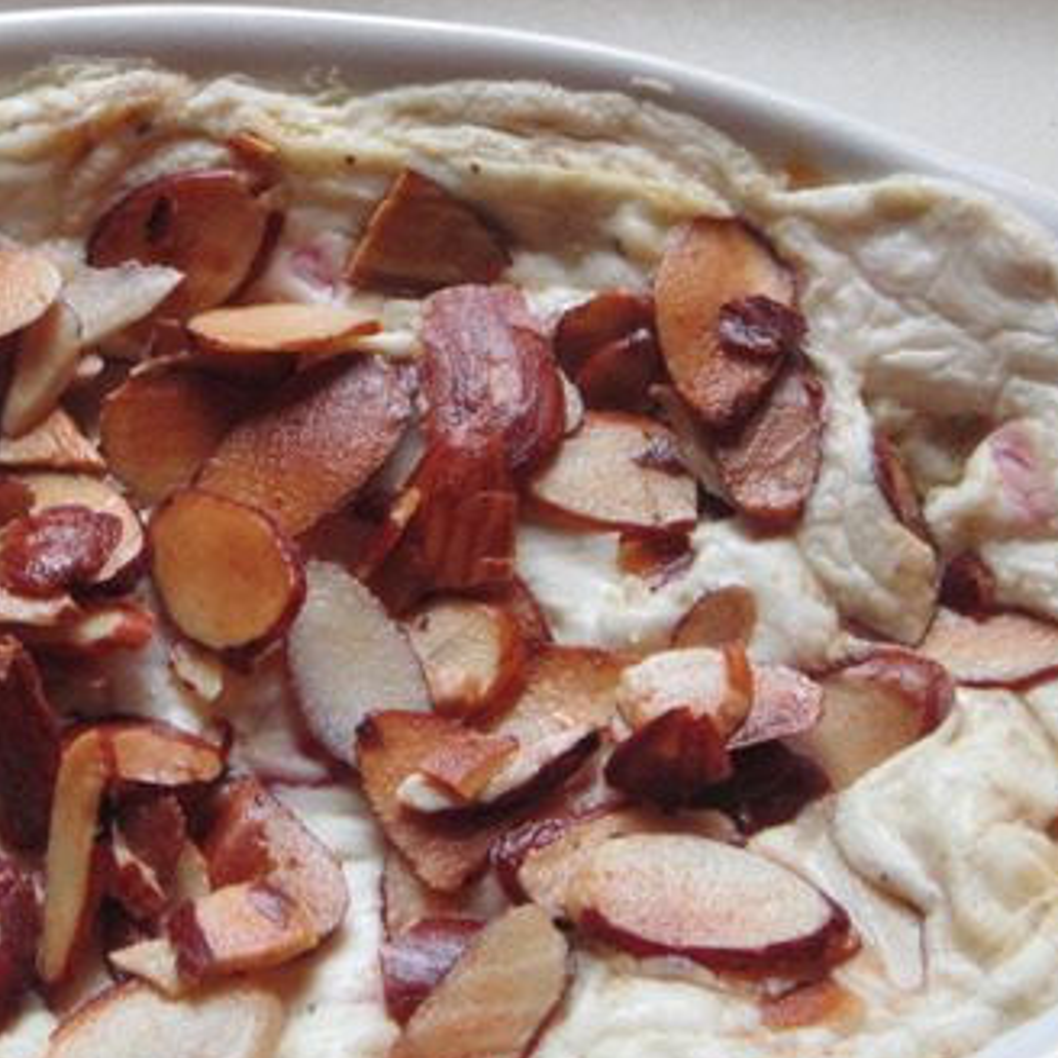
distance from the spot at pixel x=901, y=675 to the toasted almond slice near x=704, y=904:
1.1 in.
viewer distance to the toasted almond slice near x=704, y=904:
11.1 in.
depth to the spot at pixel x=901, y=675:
11.6 in.
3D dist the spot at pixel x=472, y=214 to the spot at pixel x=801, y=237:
1.1 in.
